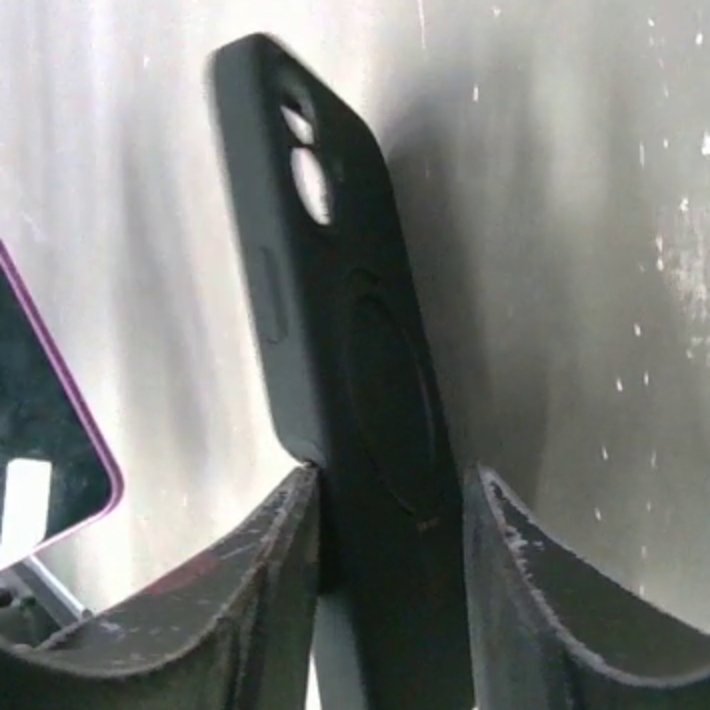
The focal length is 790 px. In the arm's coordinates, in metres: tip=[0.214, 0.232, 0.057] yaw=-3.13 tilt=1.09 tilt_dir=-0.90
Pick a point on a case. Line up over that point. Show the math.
Case: pixel (345, 431)
Spot straight below the gripper: (560, 452)
Error right in the picture ~ -0.010 m
Error up in the picture ~ 0.009 m
Picture right, in the arm's axes = (cos(yaw), sin(yaw)) = (cos(-3.13), sin(-3.13)) = (-1.000, -0.012)
Picture up, in the arm's axes = (-sin(yaw), cos(yaw)) = (0.012, -1.000)
Move = error right * picture right + error up * picture up = -0.010 * (-1.000, -0.012) + 0.009 * (0.012, -1.000) = (0.010, -0.009) m
Goal = tip + move = (0.214, 0.232) + (0.010, -0.009) = (0.224, 0.223) m
Length of the move = sqrt(0.010**2 + (-0.009)**2) = 0.013 m
Lined up to begin with (within 0.02 m)? 0.013 < 0.02, so yes
